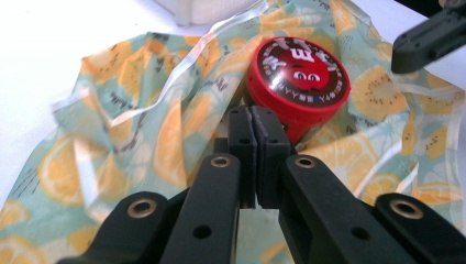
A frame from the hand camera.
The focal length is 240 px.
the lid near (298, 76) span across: 6.0cm
